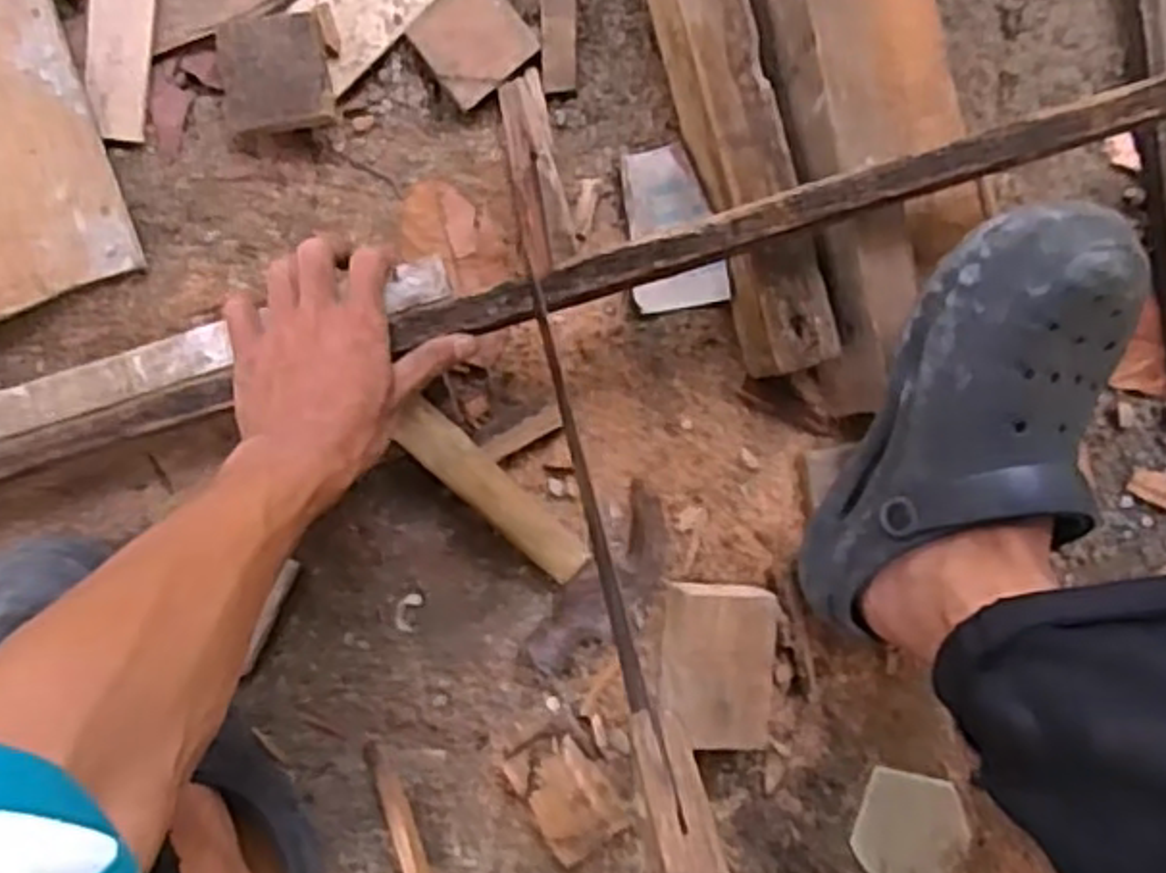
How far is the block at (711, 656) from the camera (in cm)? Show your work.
Endpoints: (719, 583), (719, 750)
Real size ≈ 10.4 cm
Apparent size = 750 - 583 = 167 px
Focal length ≈ 1080 px
Distance from the camera = focal length · real size / apparent size = 1080 · 10.4 / 167 = 67.3 cm
